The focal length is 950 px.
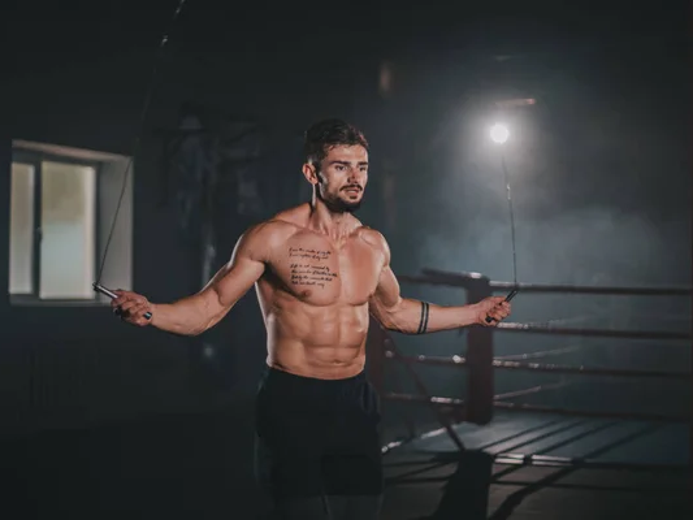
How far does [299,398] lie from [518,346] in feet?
34.5

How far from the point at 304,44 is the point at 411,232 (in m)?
2.86

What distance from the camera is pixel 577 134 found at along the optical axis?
1500 centimetres

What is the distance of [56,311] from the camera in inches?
335

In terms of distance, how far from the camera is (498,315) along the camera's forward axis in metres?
3.47

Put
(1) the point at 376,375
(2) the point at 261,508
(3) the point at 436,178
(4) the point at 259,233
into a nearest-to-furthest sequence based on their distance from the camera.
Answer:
(4) the point at 259,233 < (2) the point at 261,508 < (1) the point at 376,375 < (3) the point at 436,178

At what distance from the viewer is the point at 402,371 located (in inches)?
453

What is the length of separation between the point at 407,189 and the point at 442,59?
189cm

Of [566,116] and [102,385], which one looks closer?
[102,385]

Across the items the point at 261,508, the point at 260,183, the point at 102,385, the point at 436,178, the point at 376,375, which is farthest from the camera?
the point at 436,178

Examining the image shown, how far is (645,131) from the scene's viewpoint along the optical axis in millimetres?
15010

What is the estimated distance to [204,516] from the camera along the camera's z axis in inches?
197

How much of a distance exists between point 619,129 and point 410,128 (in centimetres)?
462

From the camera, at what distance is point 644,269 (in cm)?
1463

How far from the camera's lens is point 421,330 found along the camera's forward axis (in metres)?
3.54

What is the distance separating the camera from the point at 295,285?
3.13m

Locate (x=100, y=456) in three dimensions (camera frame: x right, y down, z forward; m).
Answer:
(-1.76, 1.41, 6.81)

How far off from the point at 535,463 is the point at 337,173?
158 inches

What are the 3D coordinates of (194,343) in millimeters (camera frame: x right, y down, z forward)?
(-1563, 862, 9755)

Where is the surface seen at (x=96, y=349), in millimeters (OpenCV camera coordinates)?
(-2319, 827, 8816)

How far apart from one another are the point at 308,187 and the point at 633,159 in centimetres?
638

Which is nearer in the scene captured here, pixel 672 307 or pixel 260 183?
pixel 260 183

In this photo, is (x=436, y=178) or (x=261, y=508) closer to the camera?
(x=261, y=508)
